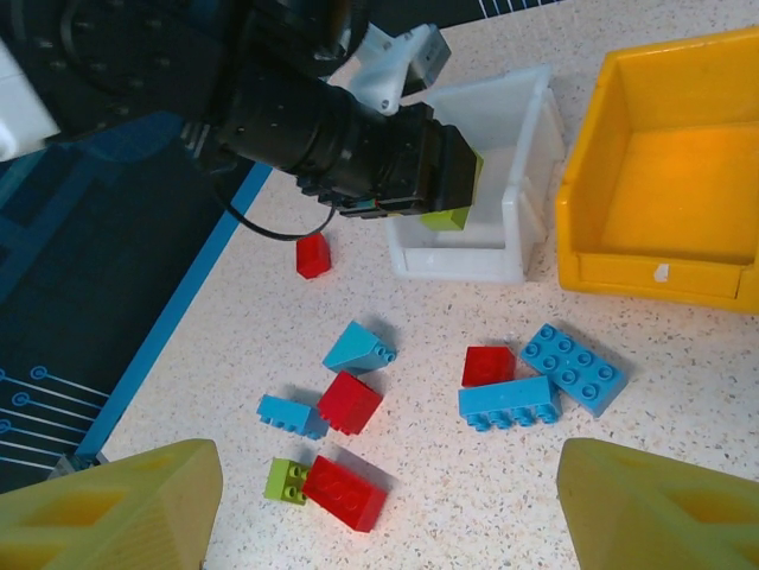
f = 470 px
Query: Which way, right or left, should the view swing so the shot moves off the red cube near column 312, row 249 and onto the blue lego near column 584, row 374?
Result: right
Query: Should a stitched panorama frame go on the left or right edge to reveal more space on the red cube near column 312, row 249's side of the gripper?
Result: left
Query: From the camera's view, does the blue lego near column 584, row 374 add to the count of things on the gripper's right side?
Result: yes
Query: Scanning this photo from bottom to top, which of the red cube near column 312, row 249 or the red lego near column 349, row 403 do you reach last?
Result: the red cube
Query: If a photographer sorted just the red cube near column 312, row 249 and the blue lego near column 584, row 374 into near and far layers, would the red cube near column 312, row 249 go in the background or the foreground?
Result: the background
